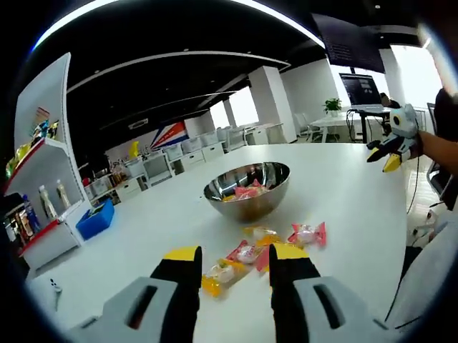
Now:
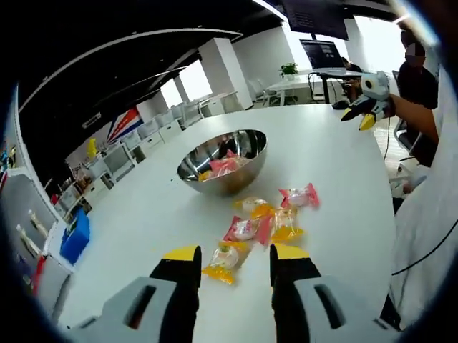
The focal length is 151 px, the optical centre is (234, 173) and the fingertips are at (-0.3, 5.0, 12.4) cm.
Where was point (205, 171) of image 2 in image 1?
[229, 195]
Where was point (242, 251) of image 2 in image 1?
[238, 272]
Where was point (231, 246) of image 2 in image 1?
[230, 265]
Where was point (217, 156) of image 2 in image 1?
[244, 183]
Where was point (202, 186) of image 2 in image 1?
[222, 207]
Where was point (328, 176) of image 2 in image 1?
[344, 218]
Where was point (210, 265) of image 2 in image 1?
[205, 275]
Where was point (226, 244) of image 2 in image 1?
[226, 262]
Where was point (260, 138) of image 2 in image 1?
[284, 172]
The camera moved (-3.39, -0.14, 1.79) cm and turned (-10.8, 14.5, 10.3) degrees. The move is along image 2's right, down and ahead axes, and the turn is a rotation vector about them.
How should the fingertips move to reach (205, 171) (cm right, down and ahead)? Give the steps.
Same point in image 1: (229, 195)
Lens distortion: too large to triangulate
Depth ≈ 35.5 cm
Right of the camera ≈ -7.0 cm
Down from the camera ≈ -0.7 cm
From the fingertips = (right, down, depth) - fingertips = (-7.0, -0.7, 35.5) - (-0.3, 5.0, 12.4) = (-6.7, -5.7, 23.1) cm
Between the fingers? no
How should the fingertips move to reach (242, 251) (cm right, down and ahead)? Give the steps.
Same point in image 1: (238, 272)
Lens distortion: too large to triangulate
Depth ≈ 20.3 cm
Right of the camera ≈ 1.1 cm
Down from the camera ≈ 11.6 cm
From the fingertips = (right, down, depth) - fingertips = (1.1, 11.6, 20.3) - (-0.3, 5.0, 12.4) = (1.4, 6.6, 7.9) cm
Between the fingers? no
